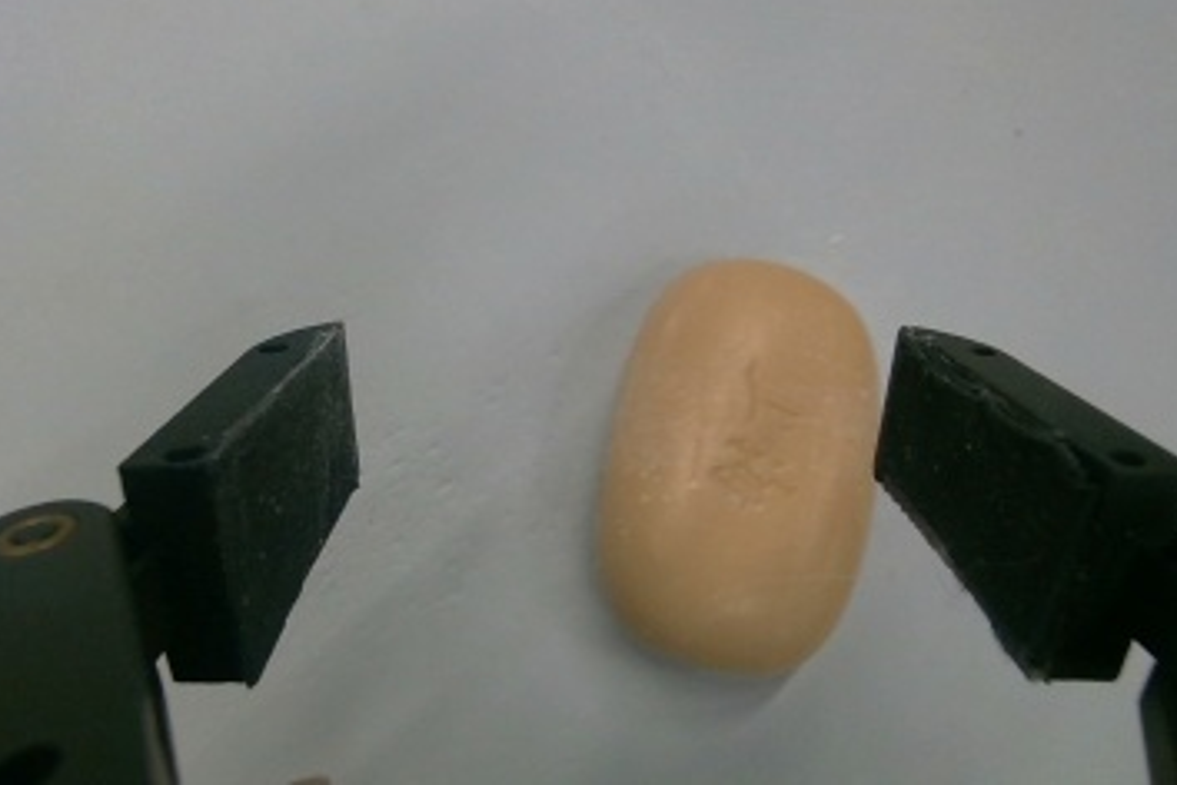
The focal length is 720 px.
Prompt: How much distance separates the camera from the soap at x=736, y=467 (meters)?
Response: 0.149 m

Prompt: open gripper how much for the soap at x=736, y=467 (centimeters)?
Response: 5.7 cm

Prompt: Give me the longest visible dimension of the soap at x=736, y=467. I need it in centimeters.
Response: 9.1 cm

